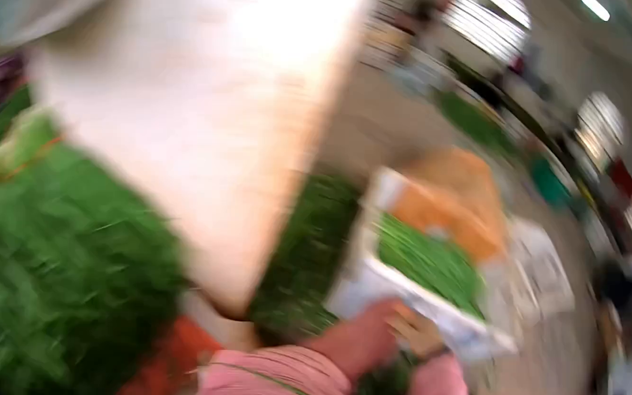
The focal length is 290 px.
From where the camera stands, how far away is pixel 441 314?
75.6 cm

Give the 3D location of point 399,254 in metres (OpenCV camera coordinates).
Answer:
(0.278, 0.180, 0.920)

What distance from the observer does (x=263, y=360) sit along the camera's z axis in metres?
0.44

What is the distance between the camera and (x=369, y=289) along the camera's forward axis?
734 mm

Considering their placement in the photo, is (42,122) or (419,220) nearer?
(42,122)

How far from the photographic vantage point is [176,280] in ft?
2.25

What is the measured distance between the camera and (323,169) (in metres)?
1.37

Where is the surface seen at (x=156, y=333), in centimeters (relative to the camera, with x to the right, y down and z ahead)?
(-44.0, 37.6, 66.0)

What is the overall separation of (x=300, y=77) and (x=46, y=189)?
563mm

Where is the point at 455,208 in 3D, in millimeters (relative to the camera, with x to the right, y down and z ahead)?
(522, 24, 1000)

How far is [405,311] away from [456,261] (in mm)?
576

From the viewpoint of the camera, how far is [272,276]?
3.107 feet

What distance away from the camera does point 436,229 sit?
97.8 cm

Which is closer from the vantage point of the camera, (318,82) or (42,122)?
(318,82)

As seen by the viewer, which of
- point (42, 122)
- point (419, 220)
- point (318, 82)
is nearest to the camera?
point (318, 82)

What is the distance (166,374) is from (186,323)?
162 millimetres

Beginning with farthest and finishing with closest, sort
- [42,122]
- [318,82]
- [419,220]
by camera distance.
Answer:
[419,220] > [42,122] > [318,82]

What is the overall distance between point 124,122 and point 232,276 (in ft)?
1.45

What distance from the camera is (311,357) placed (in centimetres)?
43.5

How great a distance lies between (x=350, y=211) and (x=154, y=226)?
0.96m

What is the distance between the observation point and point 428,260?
0.94 meters

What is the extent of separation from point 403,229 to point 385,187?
6.00 inches
